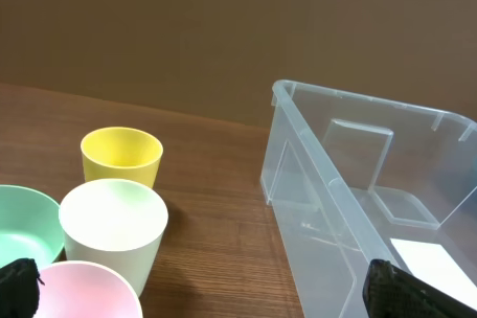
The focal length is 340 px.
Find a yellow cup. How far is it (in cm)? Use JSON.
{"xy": [122, 151], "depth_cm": 35.9}
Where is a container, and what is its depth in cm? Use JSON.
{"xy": [399, 186], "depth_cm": 50.5}
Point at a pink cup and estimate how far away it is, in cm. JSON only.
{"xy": [90, 311], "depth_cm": 21.0}
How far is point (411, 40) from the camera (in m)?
0.560
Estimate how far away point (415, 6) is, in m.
0.532
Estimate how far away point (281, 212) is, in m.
0.372
